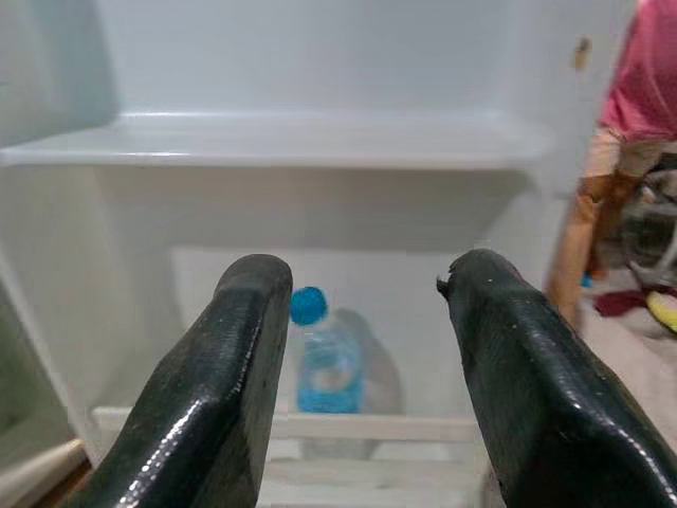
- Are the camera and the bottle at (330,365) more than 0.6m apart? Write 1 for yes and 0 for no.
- 0
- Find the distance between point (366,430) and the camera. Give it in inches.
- 13.0in.
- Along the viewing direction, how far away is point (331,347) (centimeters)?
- 31.3cm.
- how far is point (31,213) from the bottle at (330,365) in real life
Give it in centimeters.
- 22.3cm.
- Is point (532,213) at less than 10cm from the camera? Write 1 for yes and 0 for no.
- 0
